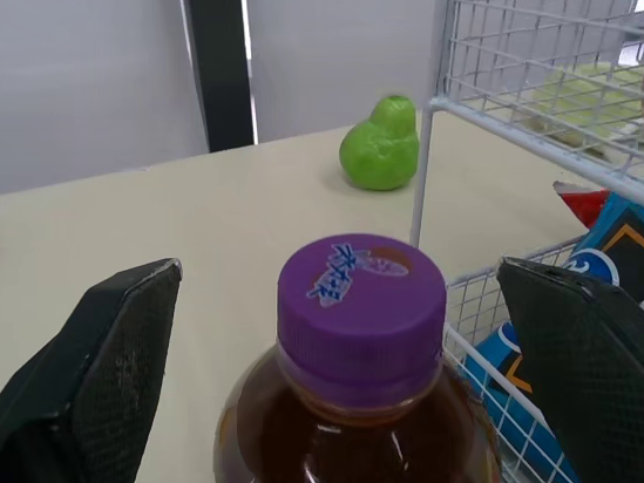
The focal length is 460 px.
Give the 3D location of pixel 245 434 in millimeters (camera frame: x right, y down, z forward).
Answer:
(-15, 37, 88)

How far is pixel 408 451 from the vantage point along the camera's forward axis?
3.16 inches

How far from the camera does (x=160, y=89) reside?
0.607 meters

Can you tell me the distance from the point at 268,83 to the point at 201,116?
10.8cm

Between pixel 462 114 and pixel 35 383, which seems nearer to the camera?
pixel 35 383

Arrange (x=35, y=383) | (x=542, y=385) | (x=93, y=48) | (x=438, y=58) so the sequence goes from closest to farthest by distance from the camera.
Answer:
1. (x=35, y=383)
2. (x=542, y=385)
3. (x=438, y=58)
4. (x=93, y=48)

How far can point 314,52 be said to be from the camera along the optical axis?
0.664 meters

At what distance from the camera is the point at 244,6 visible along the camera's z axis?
0.596 metres

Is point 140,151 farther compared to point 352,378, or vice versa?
point 140,151

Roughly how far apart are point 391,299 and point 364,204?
0.347m

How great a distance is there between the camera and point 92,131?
594mm

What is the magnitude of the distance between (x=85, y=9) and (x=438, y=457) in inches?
24.33

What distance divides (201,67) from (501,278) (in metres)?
0.594

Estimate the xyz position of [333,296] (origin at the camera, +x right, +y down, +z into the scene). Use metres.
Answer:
(0.002, 0.008, 0.071)

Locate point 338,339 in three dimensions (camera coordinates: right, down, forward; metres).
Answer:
(0.002, 0.014, 0.066)

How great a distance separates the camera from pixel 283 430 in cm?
8.4

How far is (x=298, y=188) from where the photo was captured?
441 millimetres

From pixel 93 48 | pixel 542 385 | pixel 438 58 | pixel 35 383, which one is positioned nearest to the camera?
pixel 35 383

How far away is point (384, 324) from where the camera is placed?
0.067 m

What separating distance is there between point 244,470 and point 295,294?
0.126 feet

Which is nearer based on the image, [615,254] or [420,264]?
[420,264]

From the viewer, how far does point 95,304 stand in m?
0.071

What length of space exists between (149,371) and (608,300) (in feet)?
0.249
